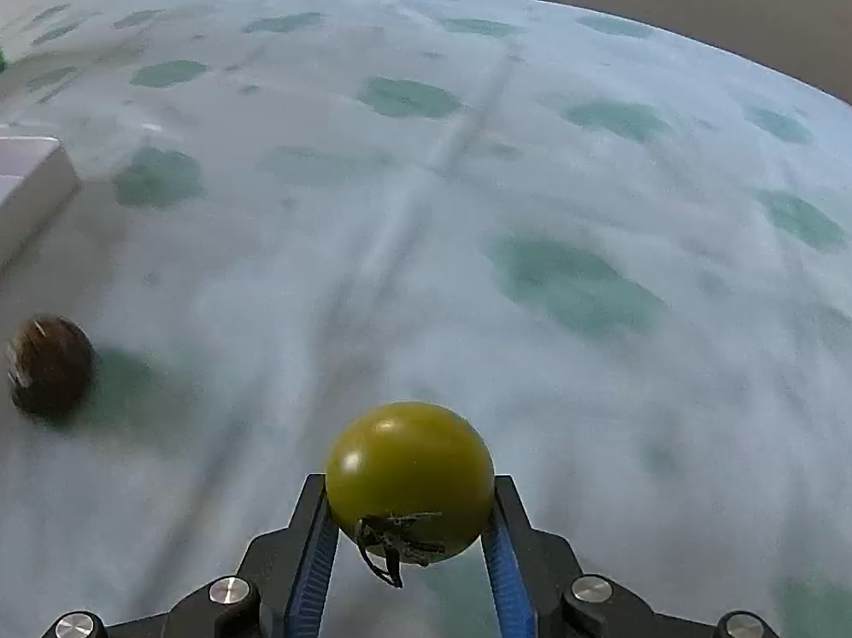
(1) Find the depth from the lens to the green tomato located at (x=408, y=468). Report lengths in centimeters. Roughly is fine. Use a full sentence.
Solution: The green tomato located at (x=408, y=468) has a depth from the camera of 10cm.
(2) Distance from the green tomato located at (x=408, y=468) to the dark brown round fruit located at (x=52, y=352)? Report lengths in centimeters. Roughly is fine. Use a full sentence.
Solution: The distance of the dark brown round fruit located at (x=52, y=352) from the green tomato located at (x=408, y=468) is about 14cm.
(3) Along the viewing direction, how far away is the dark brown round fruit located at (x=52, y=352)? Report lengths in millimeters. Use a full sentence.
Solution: In camera coordinates, the dark brown round fruit located at (x=52, y=352) has a depth of 154mm.
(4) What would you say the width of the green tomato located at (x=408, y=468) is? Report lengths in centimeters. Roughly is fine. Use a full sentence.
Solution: The green tomato located at (x=408, y=468) has a width of 4cm.
